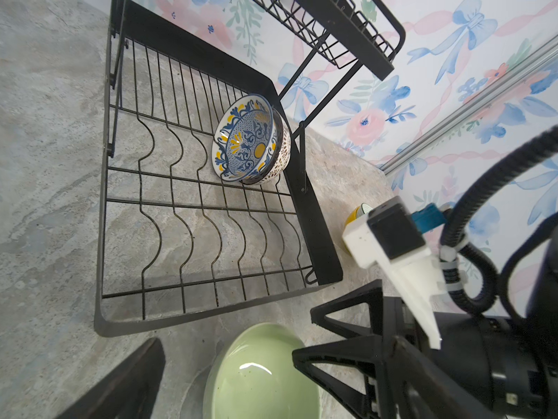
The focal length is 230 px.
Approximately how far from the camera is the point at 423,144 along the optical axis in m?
0.789

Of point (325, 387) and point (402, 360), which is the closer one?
point (402, 360)

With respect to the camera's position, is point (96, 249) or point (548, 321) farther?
point (96, 249)

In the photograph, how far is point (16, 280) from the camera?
183 mm

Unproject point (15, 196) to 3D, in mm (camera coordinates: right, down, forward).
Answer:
(-235, -11, 207)

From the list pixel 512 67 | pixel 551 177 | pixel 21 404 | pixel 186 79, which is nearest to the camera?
pixel 21 404

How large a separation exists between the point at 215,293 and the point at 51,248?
0.510ft

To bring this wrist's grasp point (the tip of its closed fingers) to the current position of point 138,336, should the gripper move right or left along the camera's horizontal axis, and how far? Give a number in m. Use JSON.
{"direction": "left", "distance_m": 0.129}

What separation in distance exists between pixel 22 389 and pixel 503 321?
0.341 metres

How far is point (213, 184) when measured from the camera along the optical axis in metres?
0.341

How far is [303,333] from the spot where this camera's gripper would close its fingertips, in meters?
0.251

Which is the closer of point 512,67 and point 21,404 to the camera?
point 21,404

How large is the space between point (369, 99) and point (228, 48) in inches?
15.40

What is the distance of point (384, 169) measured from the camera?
2.881 ft

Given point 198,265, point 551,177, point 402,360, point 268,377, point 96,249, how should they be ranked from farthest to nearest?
point 551,177, point 198,265, point 268,377, point 96,249, point 402,360

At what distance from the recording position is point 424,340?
155 mm

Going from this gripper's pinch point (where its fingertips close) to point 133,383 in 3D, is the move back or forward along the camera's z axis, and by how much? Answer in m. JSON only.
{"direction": "back", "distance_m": 0.021}

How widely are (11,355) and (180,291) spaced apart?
0.405 feet

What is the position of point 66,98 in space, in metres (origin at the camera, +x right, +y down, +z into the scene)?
(-0.251, -0.123, 0.276)

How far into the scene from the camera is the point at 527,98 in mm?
632

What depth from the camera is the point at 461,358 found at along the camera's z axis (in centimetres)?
15.0

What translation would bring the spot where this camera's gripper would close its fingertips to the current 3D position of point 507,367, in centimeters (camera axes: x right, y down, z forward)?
(14.0, 3.8, 4.7)

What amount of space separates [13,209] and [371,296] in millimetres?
330

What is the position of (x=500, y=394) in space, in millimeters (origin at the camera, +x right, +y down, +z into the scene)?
(135, 104, 140)

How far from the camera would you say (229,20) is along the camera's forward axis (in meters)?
0.444

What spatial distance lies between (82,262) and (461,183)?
0.891 meters

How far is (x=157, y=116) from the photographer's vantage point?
33.8 centimetres
